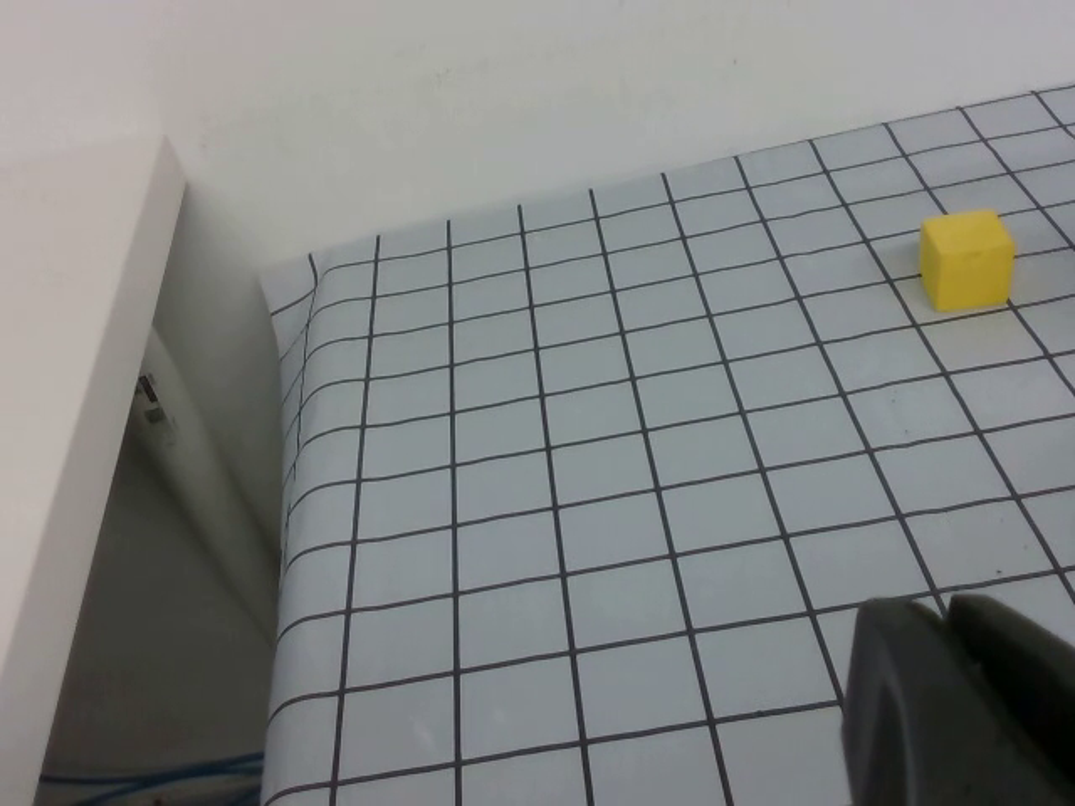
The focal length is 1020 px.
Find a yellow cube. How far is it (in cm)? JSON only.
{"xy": [966, 259], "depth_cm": 52.3}
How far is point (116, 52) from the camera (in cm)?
61.4
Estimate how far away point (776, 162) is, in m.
0.690
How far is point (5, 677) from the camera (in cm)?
34.6
